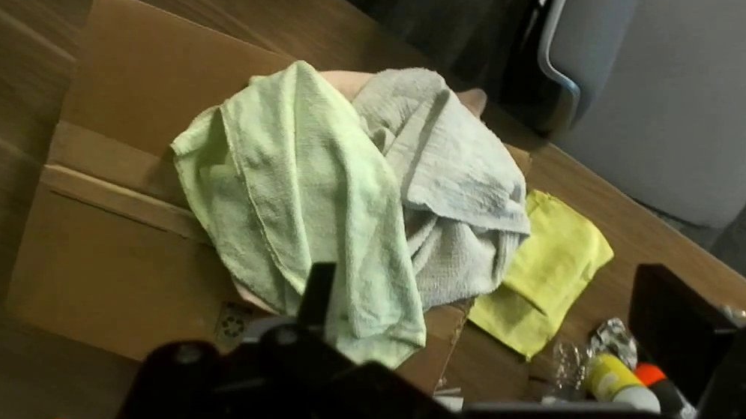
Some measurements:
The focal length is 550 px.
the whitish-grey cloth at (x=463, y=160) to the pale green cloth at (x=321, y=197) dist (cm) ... 13.1
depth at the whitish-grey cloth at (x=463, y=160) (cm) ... 49.0
